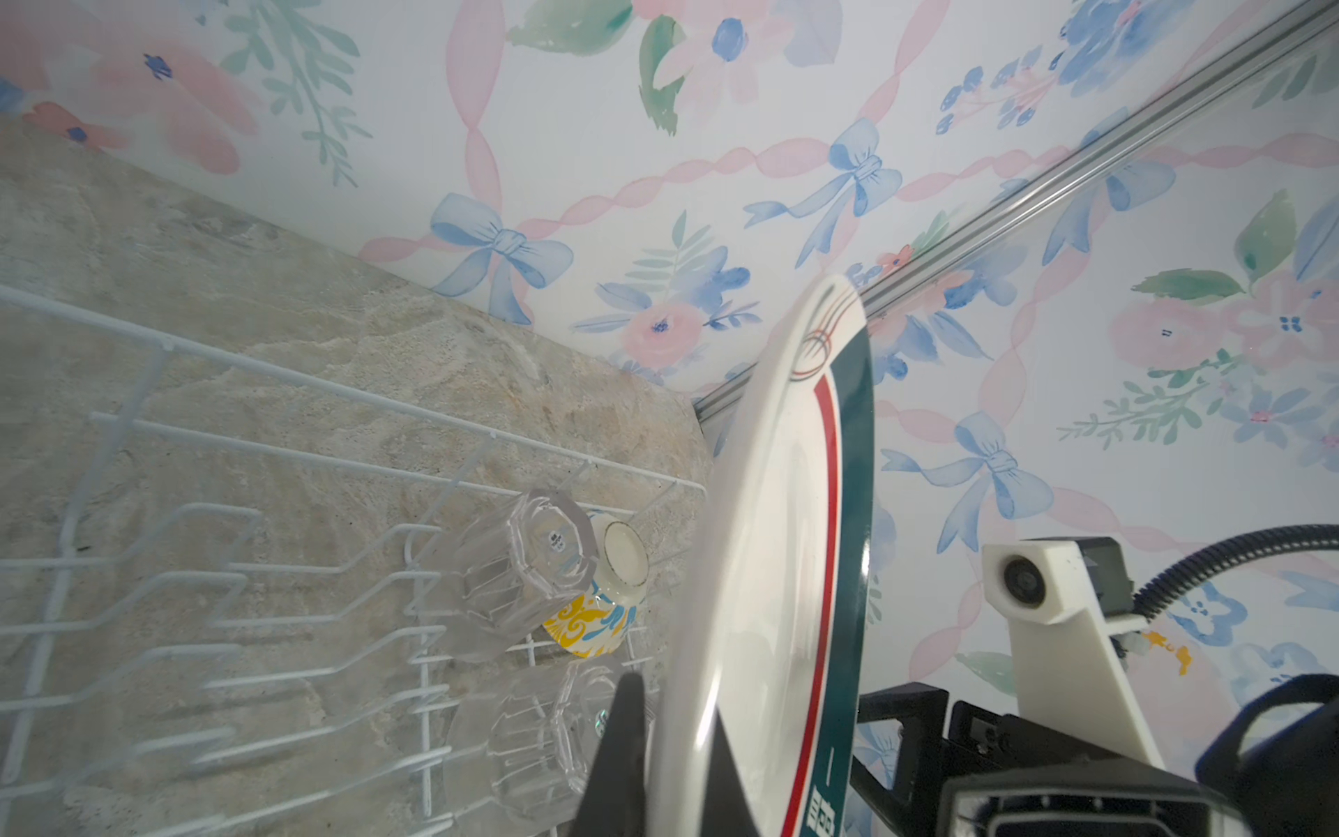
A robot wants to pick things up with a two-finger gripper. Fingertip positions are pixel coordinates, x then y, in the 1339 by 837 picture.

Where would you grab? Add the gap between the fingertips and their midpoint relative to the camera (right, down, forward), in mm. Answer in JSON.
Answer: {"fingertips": [[341, 427], [348, 380]], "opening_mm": 38, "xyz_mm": [-224, -18, 333]}

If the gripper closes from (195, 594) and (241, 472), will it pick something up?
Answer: No

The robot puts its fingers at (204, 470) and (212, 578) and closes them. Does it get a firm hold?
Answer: No

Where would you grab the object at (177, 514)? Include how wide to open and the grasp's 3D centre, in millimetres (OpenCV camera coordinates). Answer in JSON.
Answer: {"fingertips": [[195, 555], [239, 499]], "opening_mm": 33, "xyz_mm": [-235, 48, 249]}

